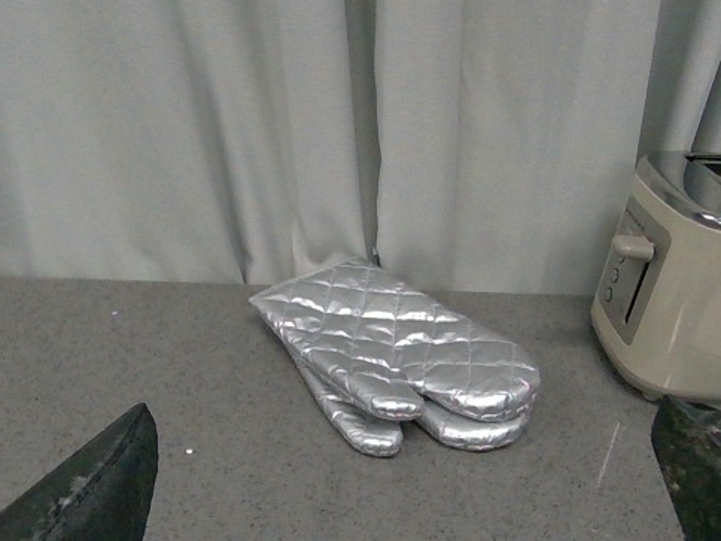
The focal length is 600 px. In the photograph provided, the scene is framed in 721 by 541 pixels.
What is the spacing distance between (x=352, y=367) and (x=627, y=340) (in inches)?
9.80

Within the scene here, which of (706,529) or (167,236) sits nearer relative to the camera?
(706,529)

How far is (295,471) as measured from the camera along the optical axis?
1.471 feet

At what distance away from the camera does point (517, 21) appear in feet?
1.82

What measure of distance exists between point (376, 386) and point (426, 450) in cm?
6.8

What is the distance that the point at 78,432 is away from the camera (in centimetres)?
47.2

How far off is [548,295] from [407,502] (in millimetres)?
361

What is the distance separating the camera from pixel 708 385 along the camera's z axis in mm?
510

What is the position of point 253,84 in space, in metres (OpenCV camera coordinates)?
(-0.106, -0.183, 0.596)

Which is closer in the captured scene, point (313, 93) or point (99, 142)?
point (313, 93)

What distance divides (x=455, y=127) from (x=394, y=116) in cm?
6.2

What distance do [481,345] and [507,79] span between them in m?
0.25

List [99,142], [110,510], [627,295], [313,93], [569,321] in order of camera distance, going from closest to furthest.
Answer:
[110,510]
[627,295]
[313,93]
[99,142]
[569,321]

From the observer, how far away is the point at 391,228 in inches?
25.14

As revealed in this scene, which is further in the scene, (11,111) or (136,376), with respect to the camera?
(11,111)

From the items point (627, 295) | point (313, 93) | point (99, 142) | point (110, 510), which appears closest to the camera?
point (110, 510)

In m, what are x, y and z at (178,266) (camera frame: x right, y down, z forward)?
(-0.211, -0.005, 0.684)

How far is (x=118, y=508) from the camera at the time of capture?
0.263 ft

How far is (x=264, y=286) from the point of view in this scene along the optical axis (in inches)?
27.41

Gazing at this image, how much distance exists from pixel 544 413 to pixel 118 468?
0.49 meters

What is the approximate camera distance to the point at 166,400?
20.16 inches

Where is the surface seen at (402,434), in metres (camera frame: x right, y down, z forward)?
(0.035, 0.137, 0.490)

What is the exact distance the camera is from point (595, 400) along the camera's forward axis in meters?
0.54
